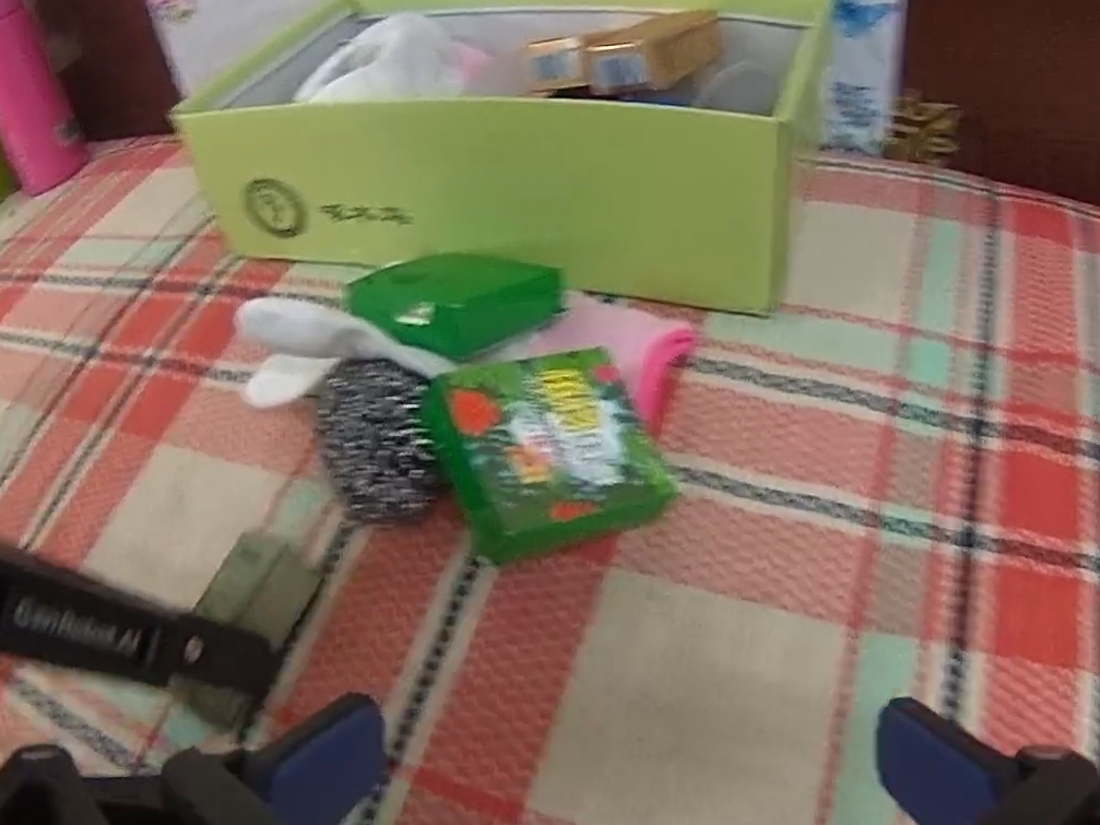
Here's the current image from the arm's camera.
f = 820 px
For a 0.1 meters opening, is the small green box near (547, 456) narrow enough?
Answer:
Yes.
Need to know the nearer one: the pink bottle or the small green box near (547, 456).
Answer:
The small green box is in front.
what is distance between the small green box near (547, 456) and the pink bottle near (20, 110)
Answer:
The distance is about 0.57 meters.
